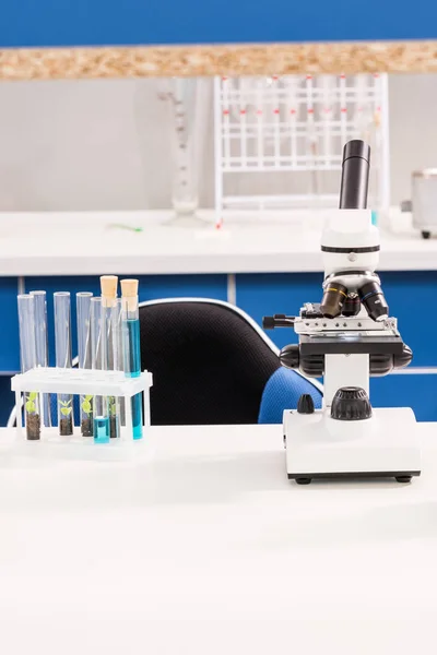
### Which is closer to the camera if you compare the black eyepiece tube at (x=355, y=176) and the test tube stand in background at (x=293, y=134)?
the black eyepiece tube

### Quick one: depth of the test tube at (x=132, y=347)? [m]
1.708 metres

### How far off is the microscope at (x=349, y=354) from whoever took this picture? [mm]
1637 millimetres

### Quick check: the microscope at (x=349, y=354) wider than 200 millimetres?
no

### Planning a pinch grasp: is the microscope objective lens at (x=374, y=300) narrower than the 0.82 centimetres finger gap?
no

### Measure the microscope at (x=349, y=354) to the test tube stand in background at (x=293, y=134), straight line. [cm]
150.8 centimetres

